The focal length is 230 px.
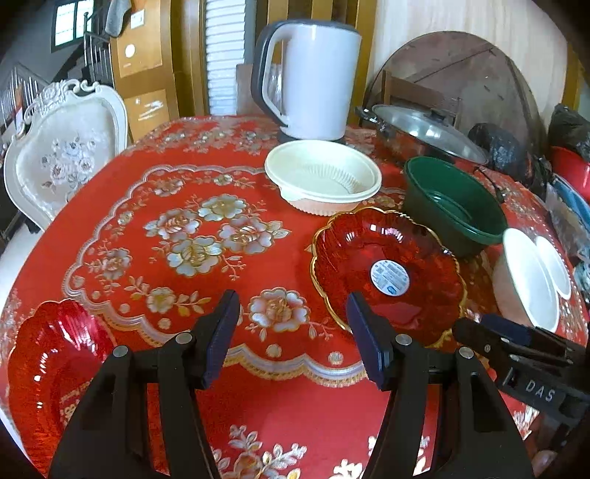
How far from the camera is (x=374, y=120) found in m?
0.355

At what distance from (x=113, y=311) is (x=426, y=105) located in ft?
3.608

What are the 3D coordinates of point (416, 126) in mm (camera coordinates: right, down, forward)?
(286, -264, 421)

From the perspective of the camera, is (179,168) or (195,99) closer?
(179,168)

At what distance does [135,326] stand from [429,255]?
0.309 meters

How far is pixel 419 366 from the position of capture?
0.060 m

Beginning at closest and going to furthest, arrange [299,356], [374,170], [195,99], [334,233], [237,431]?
[237,431]
[299,356]
[334,233]
[374,170]
[195,99]

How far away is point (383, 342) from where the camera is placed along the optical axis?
0.250 feet

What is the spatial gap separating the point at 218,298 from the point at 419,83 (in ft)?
3.640

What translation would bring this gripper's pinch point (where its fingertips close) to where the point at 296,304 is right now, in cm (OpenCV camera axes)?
(0.4, 2.0, 6.3)

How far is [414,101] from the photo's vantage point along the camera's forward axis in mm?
695

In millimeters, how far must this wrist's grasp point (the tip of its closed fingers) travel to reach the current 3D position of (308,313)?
65

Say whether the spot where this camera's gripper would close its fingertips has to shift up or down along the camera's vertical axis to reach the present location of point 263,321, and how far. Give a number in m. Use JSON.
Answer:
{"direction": "down", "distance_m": 0.032}

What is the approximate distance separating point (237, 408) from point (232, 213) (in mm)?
207

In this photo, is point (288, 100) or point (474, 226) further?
point (288, 100)

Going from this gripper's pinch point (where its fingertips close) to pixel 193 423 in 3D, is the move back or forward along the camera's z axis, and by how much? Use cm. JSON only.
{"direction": "back", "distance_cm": 9.0}

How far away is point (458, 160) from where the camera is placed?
0.942 ft

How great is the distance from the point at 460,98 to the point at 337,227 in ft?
3.281

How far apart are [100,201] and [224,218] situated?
0.244m

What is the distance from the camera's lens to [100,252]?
0.210 meters

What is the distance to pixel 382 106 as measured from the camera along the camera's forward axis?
0.412 m

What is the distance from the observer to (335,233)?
0.222 meters

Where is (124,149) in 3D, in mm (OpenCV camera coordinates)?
(-561, -308, 559)

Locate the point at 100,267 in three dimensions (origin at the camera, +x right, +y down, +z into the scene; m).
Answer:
(-0.225, 0.031, 0.196)

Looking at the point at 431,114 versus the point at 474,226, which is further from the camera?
the point at 431,114

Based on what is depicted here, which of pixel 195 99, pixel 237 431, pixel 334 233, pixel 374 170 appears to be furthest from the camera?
pixel 195 99

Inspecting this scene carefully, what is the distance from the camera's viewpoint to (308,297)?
199mm
